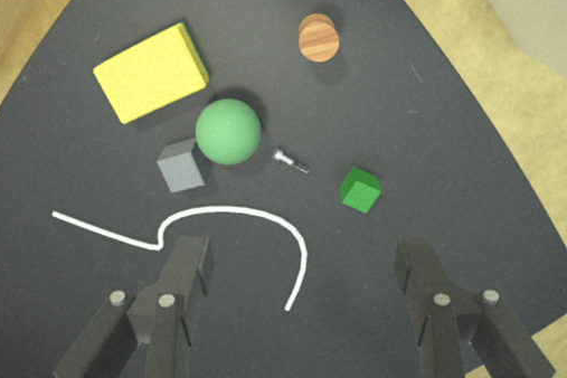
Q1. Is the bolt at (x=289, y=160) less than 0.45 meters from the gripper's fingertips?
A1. Yes

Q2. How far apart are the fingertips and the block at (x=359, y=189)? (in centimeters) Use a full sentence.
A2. Measured from the fingertips, the block at (x=359, y=189) is 26.4 centimeters away.

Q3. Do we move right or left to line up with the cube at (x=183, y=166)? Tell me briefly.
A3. Measured against the claw, the cube at (x=183, y=166) lies left.

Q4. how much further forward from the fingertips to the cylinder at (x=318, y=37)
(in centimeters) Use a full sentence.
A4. The approach-axis offset between the TCP and the cylinder at (x=318, y=37) is 21.4 centimeters.

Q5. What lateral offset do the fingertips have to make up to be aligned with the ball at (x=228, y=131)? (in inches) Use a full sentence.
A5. To line the gripper up with the ball at (x=228, y=131), it needs to move 2.4 inches left.

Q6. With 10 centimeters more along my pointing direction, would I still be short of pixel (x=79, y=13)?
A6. Yes

